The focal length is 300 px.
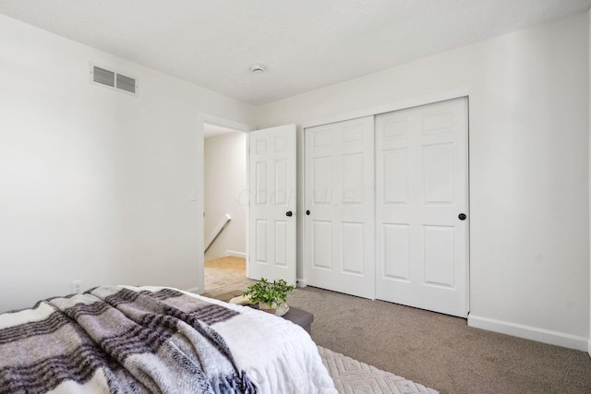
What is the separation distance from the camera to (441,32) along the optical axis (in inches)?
95.7

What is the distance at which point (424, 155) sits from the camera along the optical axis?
9.59 ft

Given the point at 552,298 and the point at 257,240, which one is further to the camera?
the point at 257,240

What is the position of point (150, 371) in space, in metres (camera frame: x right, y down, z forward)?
(-0.42, 0.50, 0.84)

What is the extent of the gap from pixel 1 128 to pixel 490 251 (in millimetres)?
3962

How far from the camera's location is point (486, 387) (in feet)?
5.68

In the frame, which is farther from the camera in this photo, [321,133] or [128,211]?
[321,133]

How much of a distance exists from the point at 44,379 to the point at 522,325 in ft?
9.90

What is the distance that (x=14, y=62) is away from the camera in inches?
87.4

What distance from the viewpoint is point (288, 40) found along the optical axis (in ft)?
8.27

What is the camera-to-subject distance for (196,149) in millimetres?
3457

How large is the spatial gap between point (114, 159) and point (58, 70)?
806mm

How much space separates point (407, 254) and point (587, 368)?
4.75 feet

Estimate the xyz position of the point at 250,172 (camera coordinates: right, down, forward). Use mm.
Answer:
(-629, -350, 4145)

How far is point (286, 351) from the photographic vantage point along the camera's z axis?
1100mm

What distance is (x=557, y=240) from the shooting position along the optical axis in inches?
88.8

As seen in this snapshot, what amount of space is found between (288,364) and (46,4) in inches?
109

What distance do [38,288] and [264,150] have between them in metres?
2.68

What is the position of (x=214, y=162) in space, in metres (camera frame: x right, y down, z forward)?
(-1.69, -0.72, 6.18)

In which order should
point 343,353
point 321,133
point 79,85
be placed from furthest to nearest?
1. point 321,133
2. point 79,85
3. point 343,353

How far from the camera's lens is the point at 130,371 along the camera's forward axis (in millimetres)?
864

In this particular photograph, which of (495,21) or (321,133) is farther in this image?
(321,133)

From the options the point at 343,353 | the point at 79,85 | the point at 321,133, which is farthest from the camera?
the point at 321,133
